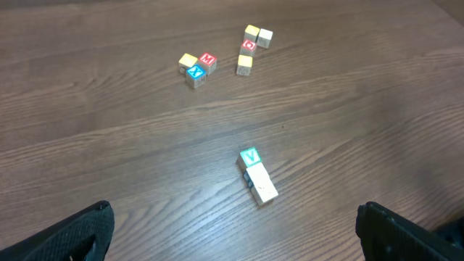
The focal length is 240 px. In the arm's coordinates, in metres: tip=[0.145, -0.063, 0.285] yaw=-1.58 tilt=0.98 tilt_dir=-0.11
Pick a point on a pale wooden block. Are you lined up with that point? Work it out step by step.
Pale wooden block: pixel (196, 79)
Spot straight below the gripper: (201, 250)
Error right in the image ≈ -0.035 m
Error up in the image ≈ 0.302 m
Image right, in the arm's axes = (cos(yaw), sin(yaw)) = (cos(-1.58), sin(-1.58)) = (-0.009, -1.000)
Image up, in the arm's axes = (-sin(yaw), cos(yaw)) = (1.000, -0.009)
Move = error right * image right + error up * image up = -0.035 * (-0.009, -1.000) + 0.302 * (1.000, -0.009) = (0.302, 0.032) m
Goal = tip + move = (0.145, -0.063) + (0.302, 0.032) = (0.447, -0.031) m
Distance to move = sqrt(0.302^2 + 0.032^2) = 0.304 m
Lined up (within 0.02 m)? 0.304 >= 0.02, so no
